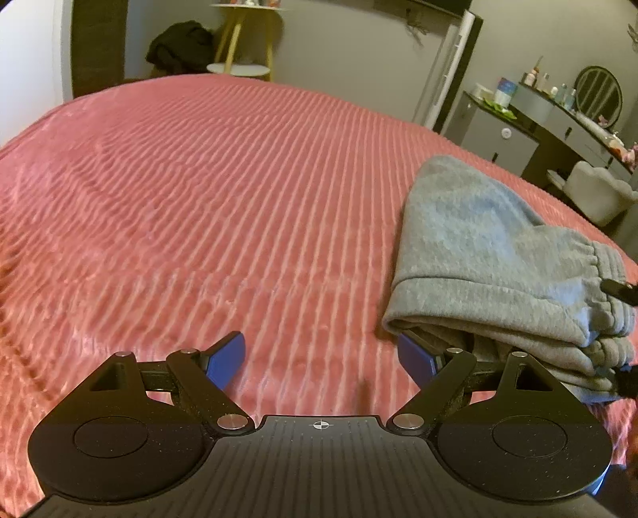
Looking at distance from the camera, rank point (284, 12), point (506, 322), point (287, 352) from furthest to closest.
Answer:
point (284, 12)
point (287, 352)
point (506, 322)

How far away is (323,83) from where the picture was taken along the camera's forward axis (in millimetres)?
1700

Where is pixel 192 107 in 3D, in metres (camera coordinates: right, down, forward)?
(-0.194, -0.240, 0.387)

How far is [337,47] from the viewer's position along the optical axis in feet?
4.977

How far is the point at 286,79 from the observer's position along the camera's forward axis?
1719 millimetres

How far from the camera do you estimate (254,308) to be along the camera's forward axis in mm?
188

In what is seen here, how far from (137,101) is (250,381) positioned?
0.489 meters

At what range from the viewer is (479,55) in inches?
49.19

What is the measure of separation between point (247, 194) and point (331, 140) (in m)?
0.182

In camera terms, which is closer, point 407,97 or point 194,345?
point 194,345

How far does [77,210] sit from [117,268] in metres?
0.094

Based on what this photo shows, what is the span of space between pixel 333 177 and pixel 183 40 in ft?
5.910

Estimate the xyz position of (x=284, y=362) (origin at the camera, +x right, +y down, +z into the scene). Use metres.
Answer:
(-0.020, 0.058, 0.167)

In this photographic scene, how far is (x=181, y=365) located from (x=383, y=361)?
0.133 meters

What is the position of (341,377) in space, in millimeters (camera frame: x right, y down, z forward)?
(14, 68, 169)

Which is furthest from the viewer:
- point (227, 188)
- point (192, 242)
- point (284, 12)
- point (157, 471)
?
point (284, 12)

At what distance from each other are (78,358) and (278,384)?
4.80 inches

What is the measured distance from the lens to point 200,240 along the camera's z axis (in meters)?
0.216

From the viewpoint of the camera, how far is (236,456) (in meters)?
0.051

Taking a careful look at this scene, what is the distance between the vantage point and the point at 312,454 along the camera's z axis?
0.053 metres

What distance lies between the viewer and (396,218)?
293 mm

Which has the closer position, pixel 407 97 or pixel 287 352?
pixel 287 352

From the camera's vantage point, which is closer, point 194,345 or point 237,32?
point 194,345
